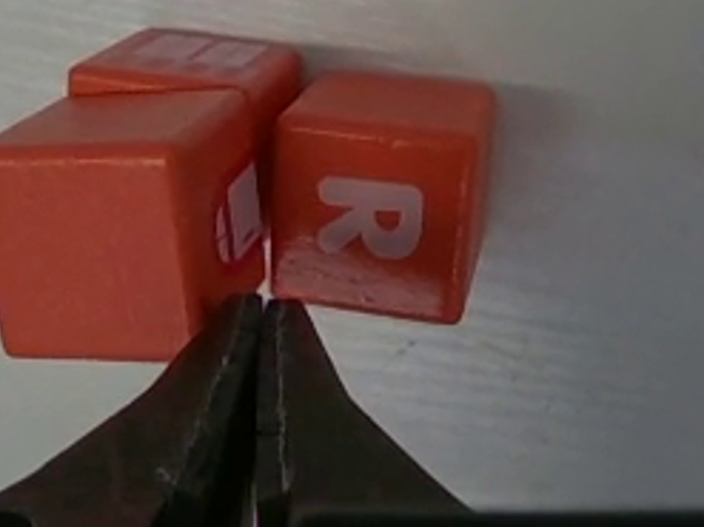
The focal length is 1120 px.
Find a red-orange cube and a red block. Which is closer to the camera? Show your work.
Red-orange cube: at (118, 203), depth ≈ 13.7 cm
Red block: at (155, 61), depth ≈ 17.2 cm
Compare the depths: 13.7 < 17.2
Closer: red-orange cube
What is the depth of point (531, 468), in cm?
20.1
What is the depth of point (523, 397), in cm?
19.7
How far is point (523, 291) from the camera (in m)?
0.191
